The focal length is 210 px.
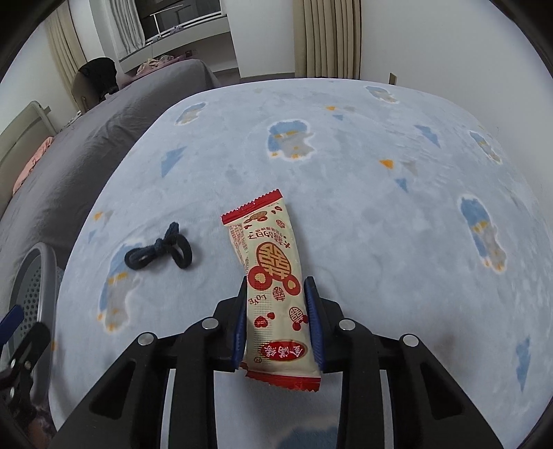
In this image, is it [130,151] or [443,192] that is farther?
[130,151]

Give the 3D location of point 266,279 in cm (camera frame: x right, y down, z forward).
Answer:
(-0.6, 2.2, 10.6)

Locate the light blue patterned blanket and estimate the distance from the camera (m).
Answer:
(380, 207), 0.158 m

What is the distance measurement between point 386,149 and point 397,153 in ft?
0.04

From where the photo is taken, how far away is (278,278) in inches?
4.23

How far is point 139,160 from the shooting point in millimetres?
245

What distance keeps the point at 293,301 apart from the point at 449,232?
14.7cm

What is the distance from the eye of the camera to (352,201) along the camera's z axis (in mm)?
163

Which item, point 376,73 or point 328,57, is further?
point 328,57

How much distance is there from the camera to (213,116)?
27.9 cm

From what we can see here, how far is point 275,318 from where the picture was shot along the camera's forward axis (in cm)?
9.5

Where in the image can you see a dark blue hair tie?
(159, 254)

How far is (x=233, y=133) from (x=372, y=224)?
7.78 inches

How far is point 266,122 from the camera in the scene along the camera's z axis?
24.7 cm

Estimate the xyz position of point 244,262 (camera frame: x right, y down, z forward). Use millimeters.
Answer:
(-20, 16, 127)

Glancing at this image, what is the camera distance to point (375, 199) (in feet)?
0.53

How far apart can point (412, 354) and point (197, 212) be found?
18.0cm

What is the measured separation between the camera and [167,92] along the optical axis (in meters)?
0.61

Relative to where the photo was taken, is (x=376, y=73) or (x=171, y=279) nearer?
(x=171, y=279)
